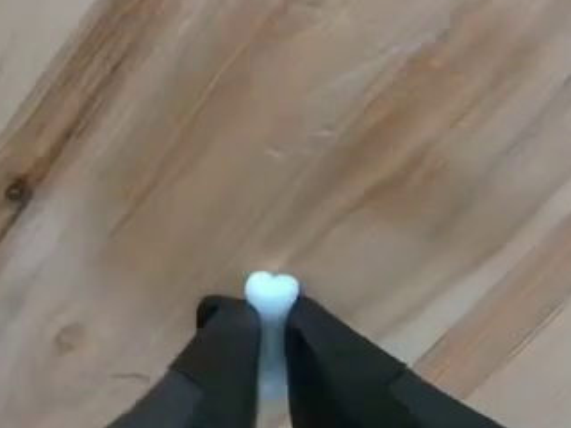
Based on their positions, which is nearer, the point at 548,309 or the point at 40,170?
the point at 40,170

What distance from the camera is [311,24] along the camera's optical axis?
8.3 centimetres

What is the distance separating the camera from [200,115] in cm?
8.5

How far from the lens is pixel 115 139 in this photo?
3.31 inches

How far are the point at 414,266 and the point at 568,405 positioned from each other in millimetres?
47

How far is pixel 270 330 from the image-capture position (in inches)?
3.92

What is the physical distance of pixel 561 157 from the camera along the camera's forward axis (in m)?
0.10

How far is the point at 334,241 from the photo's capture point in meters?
0.10

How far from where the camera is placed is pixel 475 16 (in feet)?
0.29

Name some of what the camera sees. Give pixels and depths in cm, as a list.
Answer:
- tiny white trinket [268,288]: 9.7 cm

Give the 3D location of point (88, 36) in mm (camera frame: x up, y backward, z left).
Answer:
(25, -78, 27)

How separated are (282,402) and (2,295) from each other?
0.05 metres

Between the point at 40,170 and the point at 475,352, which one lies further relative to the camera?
the point at 475,352

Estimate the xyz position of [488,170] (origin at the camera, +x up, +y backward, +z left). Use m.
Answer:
(0.007, -0.097, -0.032)

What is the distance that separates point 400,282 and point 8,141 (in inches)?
2.65

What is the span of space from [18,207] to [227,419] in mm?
48

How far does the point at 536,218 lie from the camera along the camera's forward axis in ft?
0.33
